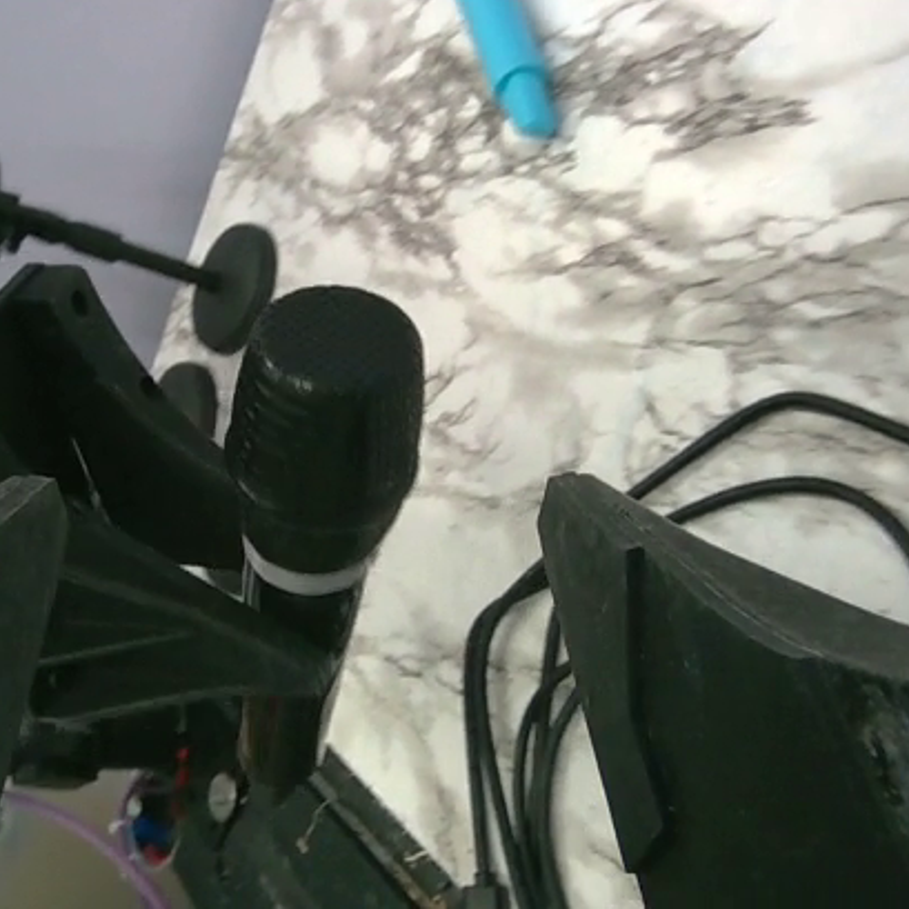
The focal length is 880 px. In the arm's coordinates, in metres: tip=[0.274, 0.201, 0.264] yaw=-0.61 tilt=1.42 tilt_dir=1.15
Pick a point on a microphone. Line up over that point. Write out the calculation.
Microphone: at (327, 398)
Spot straight below the gripper: (899, 639)
Error right in the image: about -0.003 m
Error up in the image: about 0.022 m
Image right, in the arm's axes = (cos(yaw), sin(yaw)) = (cos(-0.61), sin(-0.61)) = (0.820, -0.573)
Image up, in the arm's axes = (-sin(yaw), cos(yaw)) = (0.573, 0.820)
Move = error right * image right + error up * image up = -0.003 * (0.820, -0.573) + 0.022 * (0.573, 0.820) = (0.010, 0.020) m
Goal = tip + move = (0.274, 0.201) + (0.010, 0.020) = (0.284, 0.221) m
Length of the move = sqrt(0.010^2 + 0.020^2) = 0.022 m
Lined up before the move (within 0.02 m)? 0.022 >= 0.02, so no
